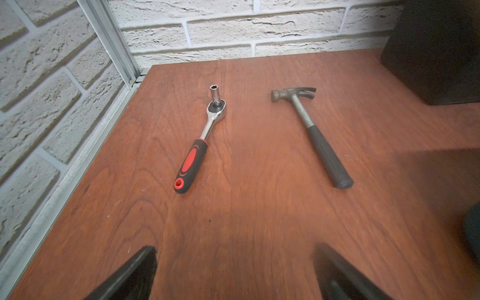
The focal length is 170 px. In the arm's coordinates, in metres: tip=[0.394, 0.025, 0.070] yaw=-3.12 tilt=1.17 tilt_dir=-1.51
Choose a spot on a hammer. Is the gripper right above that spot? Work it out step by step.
Hammer: at (311, 132)
Where the gripper would land: (243, 268)
Offset right in the image ≈ 0.091 m
Offset up in the image ≈ 0.135 m
Image right, in the arm's axes = (cos(yaw), sin(yaw)) = (cos(-3.12), sin(-3.12)) = (-1.000, -0.022)
Image up, in the arm's axes = (-sin(yaw), cos(yaw)) = (0.022, -1.000)
Move = offset right · image right + offset up · image up = 0.091 · (-1.000, -0.022) + 0.135 · (0.022, -1.000) = (-0.088, -0.137) m
Goal = tip + move = (0.394, 0.025) + (-0.088, -0.137) = (0.306, -0.112) m
Length of the move = √((-0.088)² + (-0.137)²) = 0.163 m
Lined up (within 0.02 m)? 0.163 ≥ 0.02, so no
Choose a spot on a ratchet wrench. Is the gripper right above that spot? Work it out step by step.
Ratchet wrench: at (200, 140)
Where the gripper would land: (243, 268)
Offset right in the image ≈ -0.051 m
Offset up in the image ≈ 0.128 m
Image right, in the arm's axes = (cos(yaw), sin(yaw)) = (cos(-3.12), sin(-3.12)) = (-1.000, -0.022)
Image up, in the arm's axes = (-sin(yaw), cos(yaw)) = (0.022, -1.000)
Move = offset right · image right + offset up · image up = -0.051 · (-1.000, -0.022) + 0.128 · (0.022, -1.000) = (0.054, -0.127) m
Goal = tip + move = (0.394, 0.025) + (0.054, -0.127) = (0.448, -0.102) m
Length of the move = √(0.054² + (-0.127)²) = 0.138 m
Lined up (within 0.02 m)? 0.138 ≥ 0.02, so no
